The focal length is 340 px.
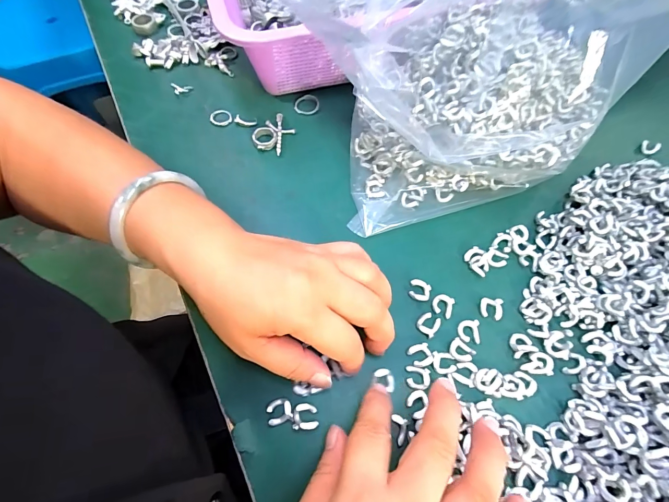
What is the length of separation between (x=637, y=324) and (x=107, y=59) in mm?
524

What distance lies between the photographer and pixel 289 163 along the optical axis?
312 millimetres

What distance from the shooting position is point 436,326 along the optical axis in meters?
0.244

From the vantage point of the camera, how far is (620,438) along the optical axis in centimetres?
20.0

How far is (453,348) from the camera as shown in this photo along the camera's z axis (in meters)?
0.235

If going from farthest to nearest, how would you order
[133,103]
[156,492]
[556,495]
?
[133,103]
[556,495]
[156,492]

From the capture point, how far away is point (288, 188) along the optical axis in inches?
11.73

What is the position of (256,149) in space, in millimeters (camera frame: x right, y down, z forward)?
(-71, -93, 315)

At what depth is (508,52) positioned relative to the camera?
0.248 m

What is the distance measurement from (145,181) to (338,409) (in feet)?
0.617

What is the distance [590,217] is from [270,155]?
272 millimetres

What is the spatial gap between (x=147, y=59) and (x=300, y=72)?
16.7 centimetres

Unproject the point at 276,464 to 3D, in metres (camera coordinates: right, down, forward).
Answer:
(-0.035, 0.128, 0.206)

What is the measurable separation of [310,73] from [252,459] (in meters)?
0.321

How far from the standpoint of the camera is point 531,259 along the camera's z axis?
0.268 meters

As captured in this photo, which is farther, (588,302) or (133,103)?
(133,103)

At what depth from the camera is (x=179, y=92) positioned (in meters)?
0.344

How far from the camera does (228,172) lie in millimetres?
306

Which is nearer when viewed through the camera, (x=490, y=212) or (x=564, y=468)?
(x=564, y=468)

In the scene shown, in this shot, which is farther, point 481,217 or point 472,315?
point 481,217

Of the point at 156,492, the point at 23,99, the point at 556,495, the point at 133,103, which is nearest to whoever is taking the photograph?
the point at 156,492

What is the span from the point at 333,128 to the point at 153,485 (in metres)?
0.294

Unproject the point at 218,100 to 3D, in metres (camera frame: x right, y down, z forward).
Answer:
(-0.115, -0.149, 0.342)
